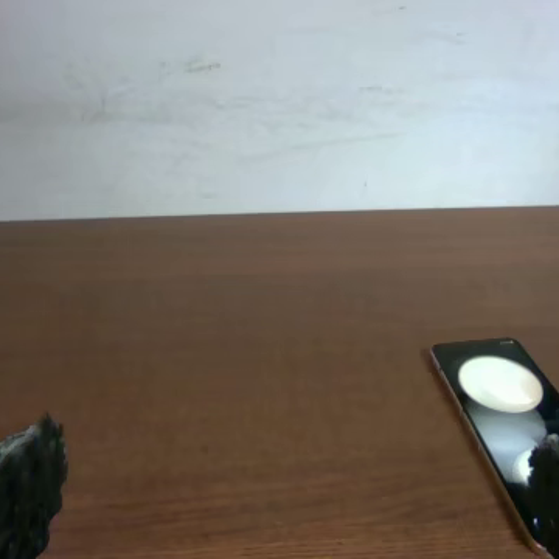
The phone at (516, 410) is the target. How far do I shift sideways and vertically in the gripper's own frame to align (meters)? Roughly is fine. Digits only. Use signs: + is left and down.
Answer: -0.13, 0.15
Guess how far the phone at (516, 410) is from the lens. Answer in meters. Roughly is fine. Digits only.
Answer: 0.32
